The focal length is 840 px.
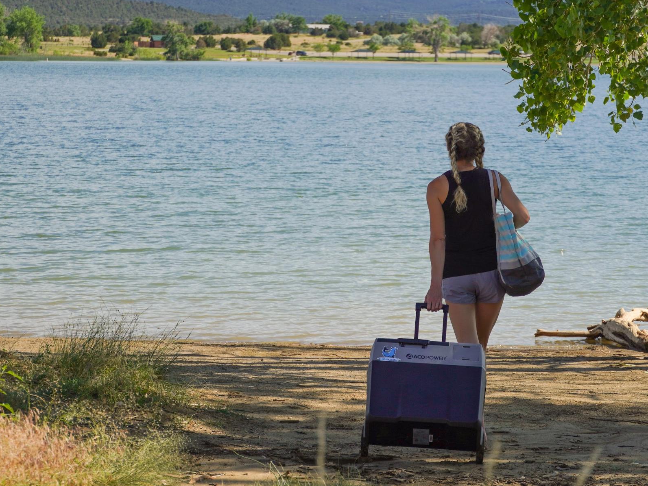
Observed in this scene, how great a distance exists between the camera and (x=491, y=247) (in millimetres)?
5167

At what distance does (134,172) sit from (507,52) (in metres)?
21.2

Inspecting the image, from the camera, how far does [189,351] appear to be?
844 centimetres

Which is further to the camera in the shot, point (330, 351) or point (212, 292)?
point (212, 292)

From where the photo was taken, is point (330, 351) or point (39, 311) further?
point (39, 311)

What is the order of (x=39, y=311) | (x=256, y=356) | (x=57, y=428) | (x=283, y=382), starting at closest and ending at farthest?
(x=57, y=428), (x=283, y=382), (x=256, y=356), (x=39, y=311)

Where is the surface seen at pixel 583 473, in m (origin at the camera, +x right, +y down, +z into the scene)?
(1.40, 1.24, 4.51)

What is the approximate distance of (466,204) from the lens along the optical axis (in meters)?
5.03

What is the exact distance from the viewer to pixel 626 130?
4947 centimetres

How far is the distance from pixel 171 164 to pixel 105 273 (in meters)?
16.2

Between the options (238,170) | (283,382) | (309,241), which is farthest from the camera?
(238,170)

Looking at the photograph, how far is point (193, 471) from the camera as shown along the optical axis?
430cm

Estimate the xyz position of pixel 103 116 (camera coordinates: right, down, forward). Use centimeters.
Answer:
(-1271, -730, 4901)

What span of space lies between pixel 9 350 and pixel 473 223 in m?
4.47

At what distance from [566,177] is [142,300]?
1917 cm

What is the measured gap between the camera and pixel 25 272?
41.6 feet

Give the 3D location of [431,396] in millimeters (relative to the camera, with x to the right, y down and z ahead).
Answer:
(561, 800, 4379)

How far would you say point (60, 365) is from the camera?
555 centimetres

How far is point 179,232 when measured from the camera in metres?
16.3

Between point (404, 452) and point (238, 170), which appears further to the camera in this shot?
point (238, 170)

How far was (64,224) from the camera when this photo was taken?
660 inches

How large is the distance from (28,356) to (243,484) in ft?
10.1

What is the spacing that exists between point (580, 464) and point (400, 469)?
3.39ft
